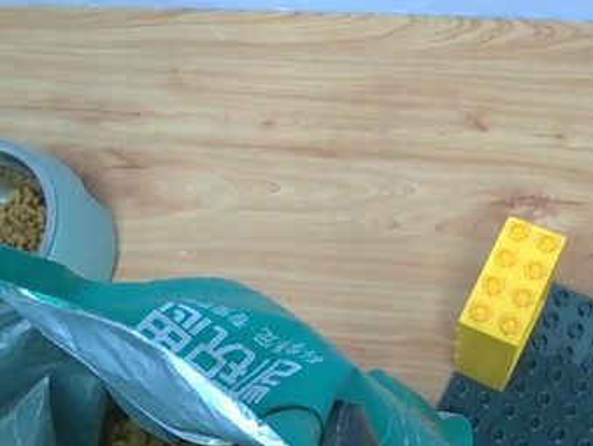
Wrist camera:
Q1. Tell me if the yellow brick is wider than 80 mm.
A1. No.

Q2. Calculate the distance from the kibble @ (x=7, y=222) to the yellow brick @ (x=507, y=295). A rough figure will do. Reply in plain English.
A2. Around 356 mm, point to point.

Q3. I want to know how far the yellow brick is from the camera. A rough figure will do. Reply in plain English.
A3. About 377 mm from the camera.

